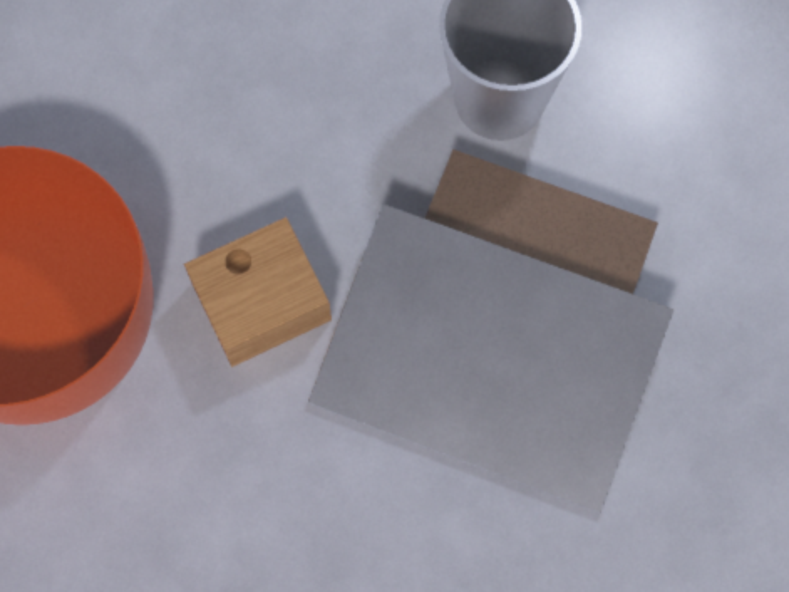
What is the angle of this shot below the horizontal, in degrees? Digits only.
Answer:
72
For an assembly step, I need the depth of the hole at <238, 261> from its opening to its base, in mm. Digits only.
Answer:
11
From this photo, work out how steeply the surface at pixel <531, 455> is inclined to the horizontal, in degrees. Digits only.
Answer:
13
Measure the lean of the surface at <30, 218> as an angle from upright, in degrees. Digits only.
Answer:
90
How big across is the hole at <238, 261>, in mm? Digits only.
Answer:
15
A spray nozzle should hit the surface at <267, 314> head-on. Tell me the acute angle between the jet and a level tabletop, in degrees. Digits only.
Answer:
90
